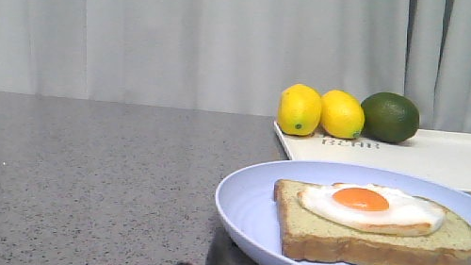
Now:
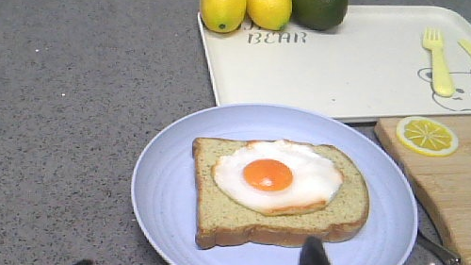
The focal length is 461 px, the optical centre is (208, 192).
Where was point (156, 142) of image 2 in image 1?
[240, 176]
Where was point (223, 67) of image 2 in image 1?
[300, 154]
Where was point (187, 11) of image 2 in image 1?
[264, 125]
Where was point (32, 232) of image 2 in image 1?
[106, 233]
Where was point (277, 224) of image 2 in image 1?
[375, 240]
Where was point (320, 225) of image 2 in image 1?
[427, 247]
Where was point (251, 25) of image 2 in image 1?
[325, 135]
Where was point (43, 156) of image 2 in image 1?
[125, 188]
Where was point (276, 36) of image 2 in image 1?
[349, 143]
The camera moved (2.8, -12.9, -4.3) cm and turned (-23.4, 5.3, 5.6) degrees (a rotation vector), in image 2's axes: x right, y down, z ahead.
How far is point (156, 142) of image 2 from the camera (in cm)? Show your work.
In image 1: (240, 176)
Lens distortion: small
Corrected for the turn = (240, 176) rotated by (23.4, -5.3, -5.6) degrees = (186, -28)
Shift in y = -28 - 142 = -170 px
Pixels from centre = -28 - 192 = -220 px
Depth = (focal length · move down - pixels from centre · move ahead) / shift = (461 · (-12.9) - (-220) · (-4.3)) / (-170) = (-5946.9 - 946) / (-170) = -6892.9 / (-170) = 40.5 cm
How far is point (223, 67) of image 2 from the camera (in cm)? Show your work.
In image 1: (300, 154)
Lens distortion: small
Corrected for the turn = (300, 154) rotated by (23.4, -5.3, -5.6) degrees = (250, -60)
Shift in y = -60 - 67 = -127 px
Pixels from centre = -60 - 192 = -252 px
Depth = (focal length · move down - pixels from centre · move ahead) / shift = (461 · (-12.9) - (-252) · (-4.3)) / (-127) = (-5946.9 - 1083.6) / (-127) = -7030.5 / (-127) = 55.4 cm
